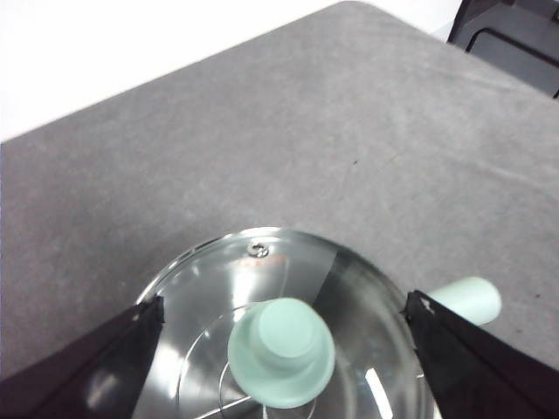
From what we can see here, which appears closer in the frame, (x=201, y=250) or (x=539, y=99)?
(x=201, y=250)

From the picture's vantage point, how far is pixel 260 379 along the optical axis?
0.567 ft

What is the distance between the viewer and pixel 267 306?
0.570 feet

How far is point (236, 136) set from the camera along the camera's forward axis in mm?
502

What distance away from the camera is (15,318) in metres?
0.337

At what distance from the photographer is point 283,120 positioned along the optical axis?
530mm

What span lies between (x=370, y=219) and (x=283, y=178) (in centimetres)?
11.2

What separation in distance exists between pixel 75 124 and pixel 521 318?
536 millimetres

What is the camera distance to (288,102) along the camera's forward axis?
555 mm

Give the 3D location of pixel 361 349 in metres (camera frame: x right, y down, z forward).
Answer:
(0.043, 0.081, 0.230)

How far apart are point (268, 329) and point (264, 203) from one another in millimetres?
280

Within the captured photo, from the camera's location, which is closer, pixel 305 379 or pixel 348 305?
pixel 305 379

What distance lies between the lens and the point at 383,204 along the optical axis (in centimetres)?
46.2

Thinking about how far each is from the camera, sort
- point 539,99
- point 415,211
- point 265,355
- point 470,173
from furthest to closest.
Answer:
point 539,99 → point 470,173 → point 415,211 → point 265,355

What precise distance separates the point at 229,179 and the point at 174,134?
98 mm

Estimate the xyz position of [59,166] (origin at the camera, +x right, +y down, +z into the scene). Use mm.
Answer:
(-250, -48, 440)

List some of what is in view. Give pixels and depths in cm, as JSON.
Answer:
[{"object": "mint-green knob", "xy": [281, 352], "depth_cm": 16.4}]

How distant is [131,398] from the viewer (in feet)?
0.337
